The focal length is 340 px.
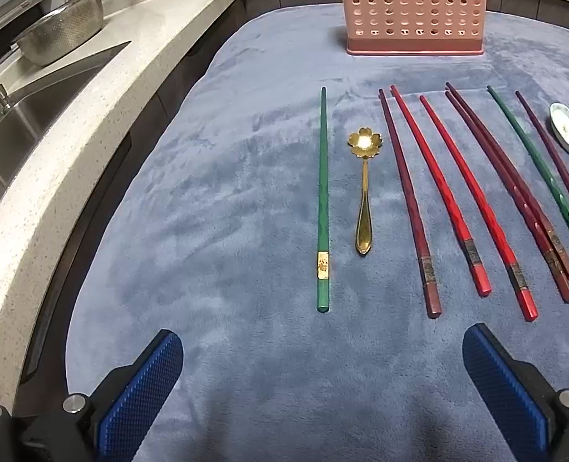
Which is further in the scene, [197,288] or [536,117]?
[536,117]

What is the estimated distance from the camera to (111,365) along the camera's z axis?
0.21 metres

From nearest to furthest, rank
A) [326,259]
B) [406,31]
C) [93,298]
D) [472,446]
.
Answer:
[472,446] → [326,259] → [93,298] → [406,31]

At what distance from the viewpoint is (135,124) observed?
0.39 meters

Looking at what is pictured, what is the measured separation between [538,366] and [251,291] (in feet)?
0.61

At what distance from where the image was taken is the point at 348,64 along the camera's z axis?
37.7 cm

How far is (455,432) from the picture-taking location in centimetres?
14.2

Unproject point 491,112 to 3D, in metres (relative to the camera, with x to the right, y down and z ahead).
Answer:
(0.200, -0.118, 0.276)

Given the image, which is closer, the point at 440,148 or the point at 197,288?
the point at 197,288

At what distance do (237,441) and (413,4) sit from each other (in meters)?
0.45

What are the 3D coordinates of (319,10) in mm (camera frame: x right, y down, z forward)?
(55, -403, 532)

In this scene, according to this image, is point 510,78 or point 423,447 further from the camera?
point 510,78

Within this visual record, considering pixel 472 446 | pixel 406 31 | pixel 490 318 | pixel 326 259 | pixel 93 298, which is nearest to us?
pixel 472 446

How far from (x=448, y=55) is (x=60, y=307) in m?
0.51

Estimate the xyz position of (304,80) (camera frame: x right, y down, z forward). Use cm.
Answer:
(2.0, -17.3, 36.7)

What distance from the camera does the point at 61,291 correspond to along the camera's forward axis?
26.1 cm

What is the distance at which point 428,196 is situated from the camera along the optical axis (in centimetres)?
23.6

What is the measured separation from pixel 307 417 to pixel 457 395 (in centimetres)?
8.3

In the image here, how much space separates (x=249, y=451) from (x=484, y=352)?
0.14m

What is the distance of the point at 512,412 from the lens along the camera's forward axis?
0.217 ft

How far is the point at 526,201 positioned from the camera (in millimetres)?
213

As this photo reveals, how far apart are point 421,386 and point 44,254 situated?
304 millimetres

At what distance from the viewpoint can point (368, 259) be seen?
217 millimetres
